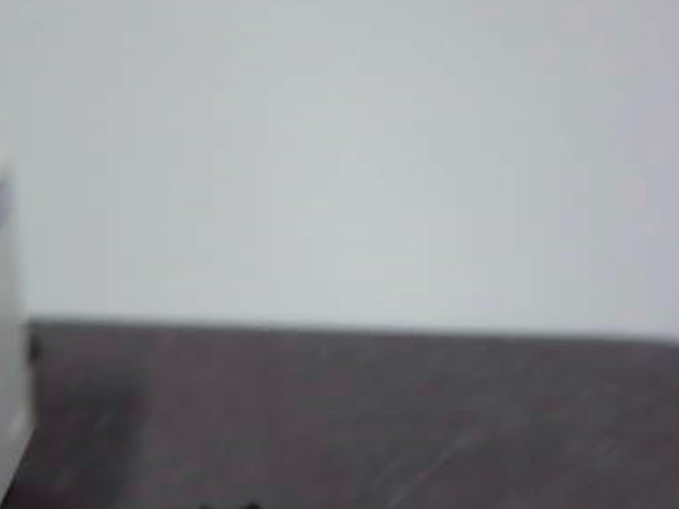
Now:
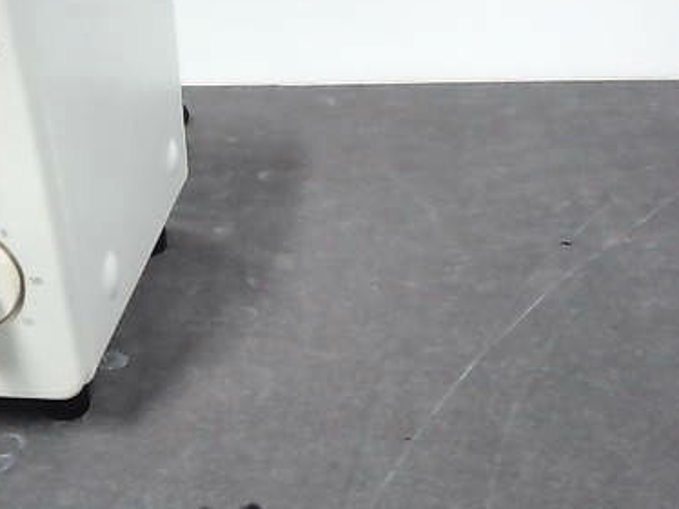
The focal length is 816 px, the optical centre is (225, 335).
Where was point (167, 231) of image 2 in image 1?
[12, 487]
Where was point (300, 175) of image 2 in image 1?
[138, 421]
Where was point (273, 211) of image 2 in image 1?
[112, 460]
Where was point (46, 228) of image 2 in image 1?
out of view
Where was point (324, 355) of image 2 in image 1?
out of view
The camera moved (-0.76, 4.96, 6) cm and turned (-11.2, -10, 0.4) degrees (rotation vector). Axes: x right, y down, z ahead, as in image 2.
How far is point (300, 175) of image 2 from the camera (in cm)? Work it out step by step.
In image 1: (138, 421)
Lens distortion: small
Without the rotation = (138, 421) rotated by (11.2, 10, -0.4) degrees = (281, 261)
Parallax in y = 261 - 175 = 86 px
Pixels from centre = 261 - 335 = -74 px
Depth = (focal length * move down - pixels from centre * move ahead) / parallax = (816 * 4.96 - (-74) * 6) / 86 = (4047.36 - (-444)) / 86 = 4491.36 / 86 = 52.2 cm
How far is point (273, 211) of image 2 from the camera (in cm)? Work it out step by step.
In image 1: (112, 460)
Lens distortion: small
Without the rotation = (112, 460) rotated by (11.2, 10, -0.4) degrees = (256, 299)
Parallax in y = 299 - 211 = 88 px
Pixels from centre = 299 - 335 = -36 px
Depth = (focal length * move down - pixels from centre * move ahead) / parallax = (816 * 4.96 - (-36) * 6) / 88 = (4047.36 - (-216)) / 88 = 4263.36 / 88 = 48.4 cm
